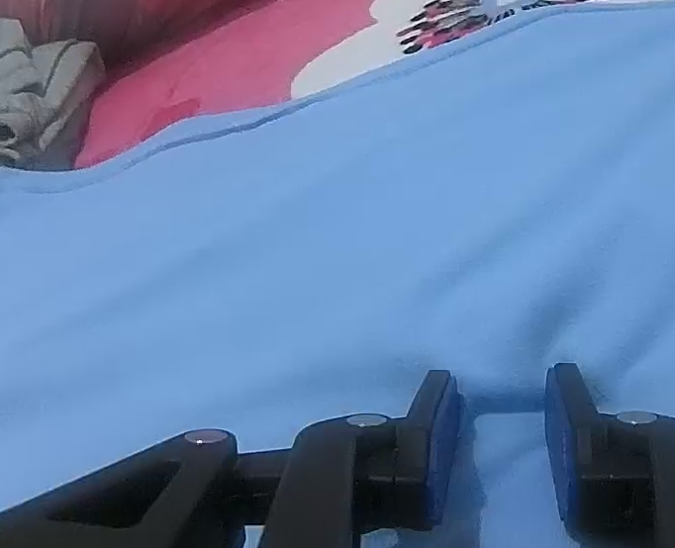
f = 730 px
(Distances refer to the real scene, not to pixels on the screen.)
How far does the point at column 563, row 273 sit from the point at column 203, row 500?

10.7cm

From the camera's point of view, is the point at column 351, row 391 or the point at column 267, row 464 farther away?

the point at column 351, row 391

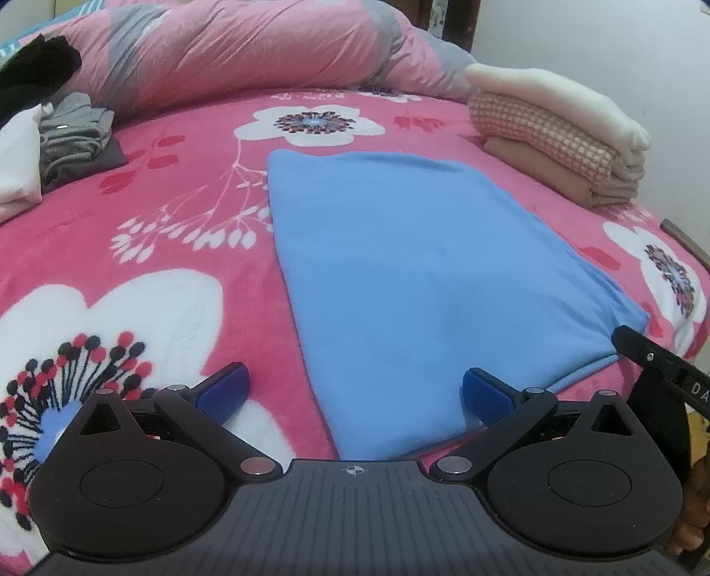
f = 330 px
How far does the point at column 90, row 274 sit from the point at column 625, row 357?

38.6cm

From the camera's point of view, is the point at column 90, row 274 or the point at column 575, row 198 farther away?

the point at column 575, row 198

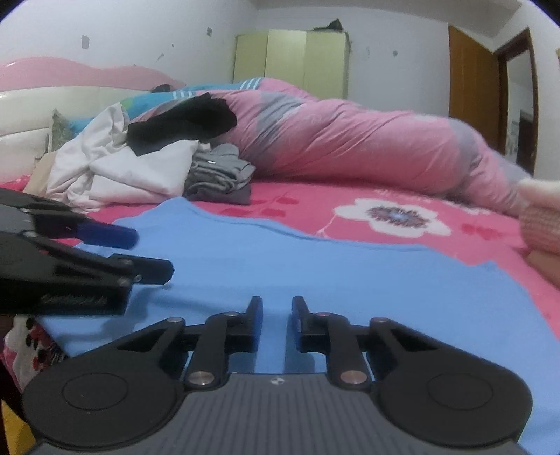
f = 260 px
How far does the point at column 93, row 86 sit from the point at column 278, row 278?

139.7cm

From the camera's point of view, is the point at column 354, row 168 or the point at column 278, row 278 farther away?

the point at column 354, row 168

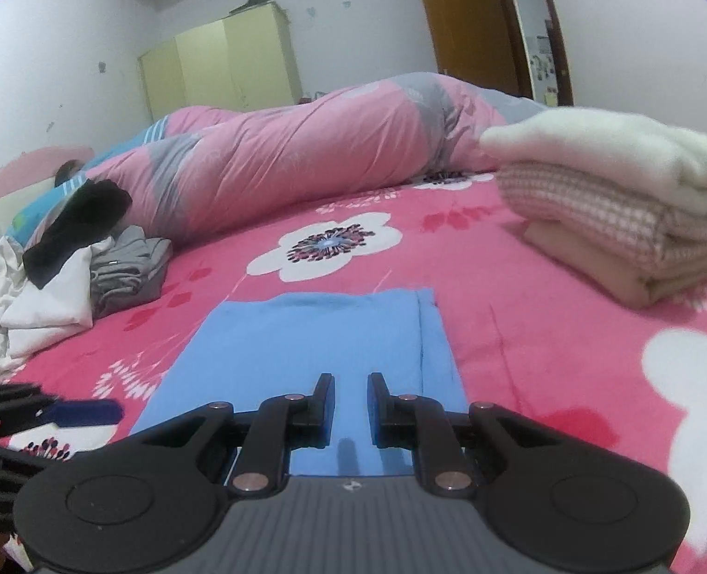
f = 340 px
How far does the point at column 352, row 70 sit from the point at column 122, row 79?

162.8cm

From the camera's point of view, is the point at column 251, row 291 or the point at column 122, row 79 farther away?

the point at column 122, row 79

